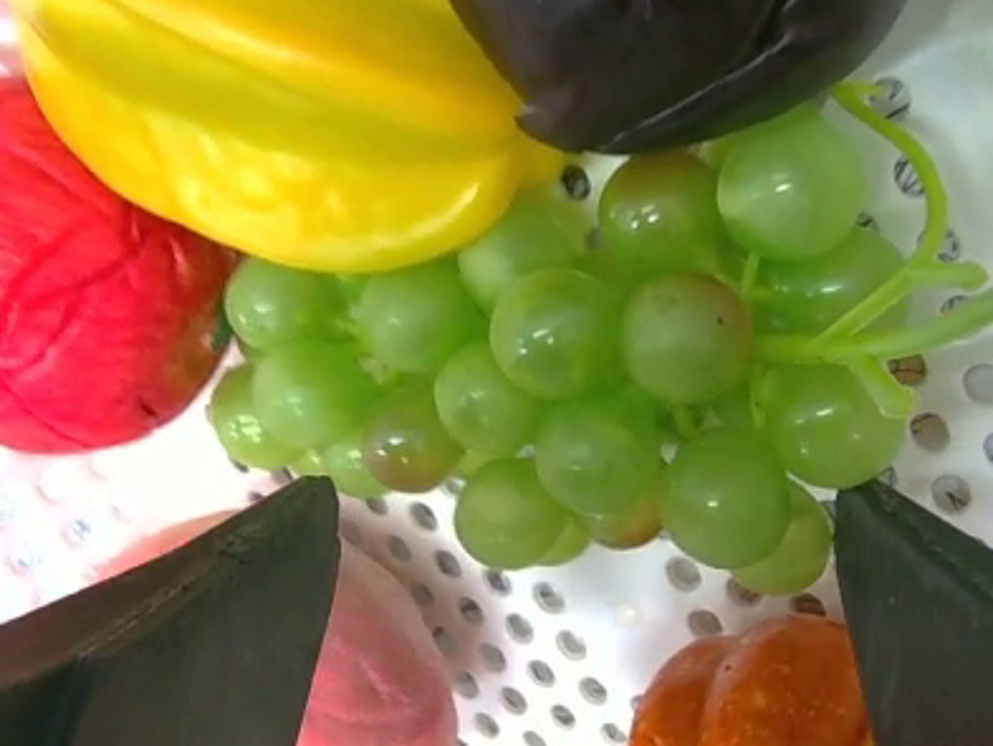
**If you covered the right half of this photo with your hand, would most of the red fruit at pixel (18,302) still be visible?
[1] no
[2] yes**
2

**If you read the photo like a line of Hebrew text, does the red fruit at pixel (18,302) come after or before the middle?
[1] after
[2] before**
1

